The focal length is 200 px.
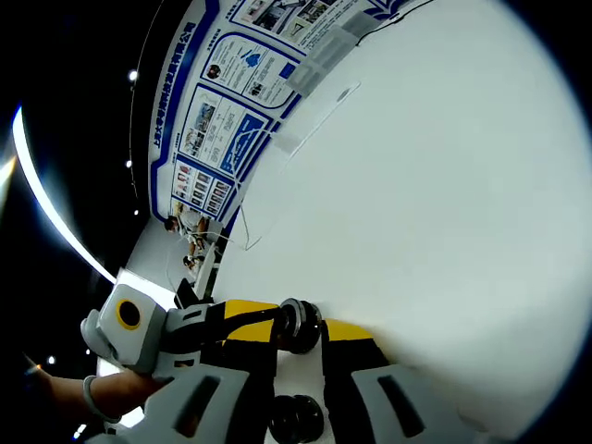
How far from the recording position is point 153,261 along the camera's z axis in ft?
11.342

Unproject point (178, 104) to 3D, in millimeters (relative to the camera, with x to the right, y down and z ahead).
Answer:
(-1526, -1569, 1732)

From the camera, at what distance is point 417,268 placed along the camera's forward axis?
0.086 metres

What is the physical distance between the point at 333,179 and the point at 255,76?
6.827 ft

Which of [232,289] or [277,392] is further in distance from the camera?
[232,289]

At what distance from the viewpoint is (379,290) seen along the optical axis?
3.97 inches

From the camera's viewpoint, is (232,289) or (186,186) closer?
(232,289)

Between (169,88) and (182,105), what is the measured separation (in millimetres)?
334

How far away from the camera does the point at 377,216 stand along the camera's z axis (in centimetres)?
12.9

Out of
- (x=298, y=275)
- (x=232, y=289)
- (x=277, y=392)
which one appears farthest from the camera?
(x=232, y=289)

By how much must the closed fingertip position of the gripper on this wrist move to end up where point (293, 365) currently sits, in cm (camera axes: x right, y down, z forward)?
(-0.9, 4.7, 0.3)

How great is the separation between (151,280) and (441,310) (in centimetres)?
477.3

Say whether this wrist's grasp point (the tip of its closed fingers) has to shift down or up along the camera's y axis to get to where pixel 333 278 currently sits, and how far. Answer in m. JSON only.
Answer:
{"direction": "up", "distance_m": 0.024}

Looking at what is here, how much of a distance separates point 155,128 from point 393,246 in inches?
125.87

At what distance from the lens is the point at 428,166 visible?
0.102m

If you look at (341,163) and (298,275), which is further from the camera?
(341,163)

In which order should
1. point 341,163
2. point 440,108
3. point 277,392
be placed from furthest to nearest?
point 341,163 > point 277,392 > point 440,108

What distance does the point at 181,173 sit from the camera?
269.4 cm

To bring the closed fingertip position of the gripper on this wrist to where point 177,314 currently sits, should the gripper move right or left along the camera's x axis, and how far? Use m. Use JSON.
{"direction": "left", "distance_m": 0.129}

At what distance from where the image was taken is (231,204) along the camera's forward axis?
10.610 feet

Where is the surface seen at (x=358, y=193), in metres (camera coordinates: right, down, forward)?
(0.050, -0.030, 0.160)

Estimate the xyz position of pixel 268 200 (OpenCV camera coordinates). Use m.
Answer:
(-0.071, -0.066, 0.447)

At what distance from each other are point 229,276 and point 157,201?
4006mm

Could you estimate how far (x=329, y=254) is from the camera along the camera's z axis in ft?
0.522

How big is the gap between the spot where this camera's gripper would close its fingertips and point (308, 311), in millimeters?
6

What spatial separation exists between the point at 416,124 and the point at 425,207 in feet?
0.270

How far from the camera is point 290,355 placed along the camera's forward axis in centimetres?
13.8
